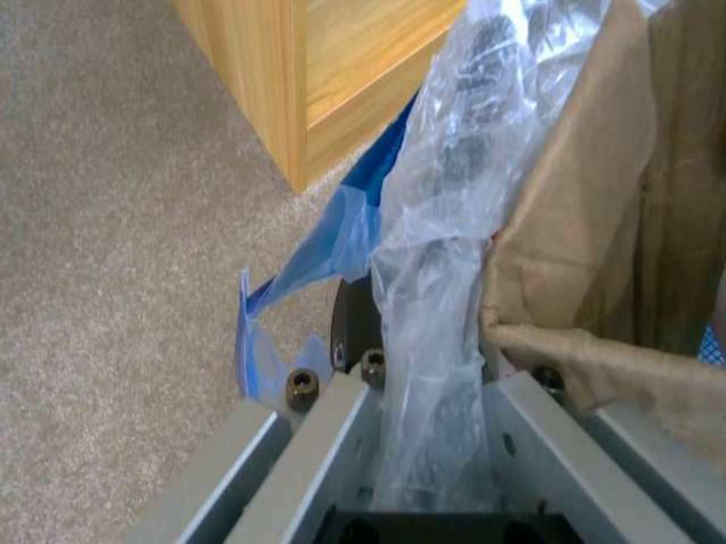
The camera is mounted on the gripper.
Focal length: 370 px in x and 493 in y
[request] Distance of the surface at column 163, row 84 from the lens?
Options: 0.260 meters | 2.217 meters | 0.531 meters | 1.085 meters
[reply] 0.531 meters
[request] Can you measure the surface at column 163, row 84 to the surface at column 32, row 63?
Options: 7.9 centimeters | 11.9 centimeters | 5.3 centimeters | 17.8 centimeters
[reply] 17.8 centimeters
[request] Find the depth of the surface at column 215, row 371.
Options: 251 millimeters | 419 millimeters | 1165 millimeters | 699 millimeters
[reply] 419 millimeters
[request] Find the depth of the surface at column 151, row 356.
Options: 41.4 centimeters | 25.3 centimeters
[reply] 41.4 centimeters
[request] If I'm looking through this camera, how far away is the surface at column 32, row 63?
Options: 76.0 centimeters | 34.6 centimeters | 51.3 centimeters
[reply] 51.3 centimeters
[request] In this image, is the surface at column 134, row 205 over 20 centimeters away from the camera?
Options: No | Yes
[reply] Yes
